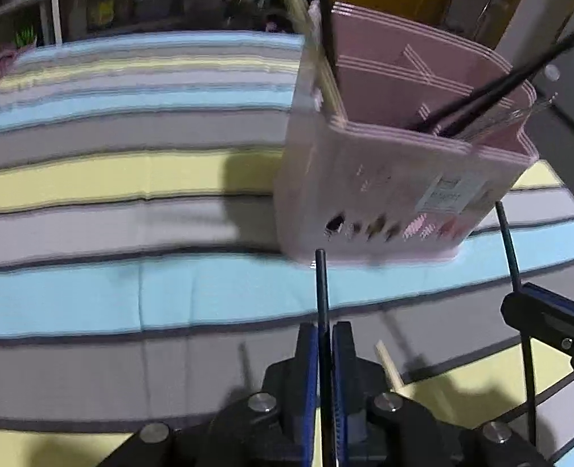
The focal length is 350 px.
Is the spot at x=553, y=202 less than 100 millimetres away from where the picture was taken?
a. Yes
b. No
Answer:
b
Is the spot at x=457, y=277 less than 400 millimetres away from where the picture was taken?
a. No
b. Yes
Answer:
b
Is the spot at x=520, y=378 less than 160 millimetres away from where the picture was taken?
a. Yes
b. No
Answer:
b
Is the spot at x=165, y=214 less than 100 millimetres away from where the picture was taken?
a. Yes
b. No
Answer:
b
